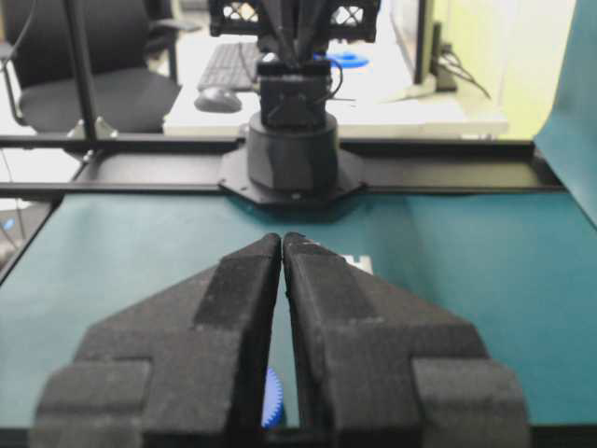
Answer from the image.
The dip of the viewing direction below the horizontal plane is 29 degrees.
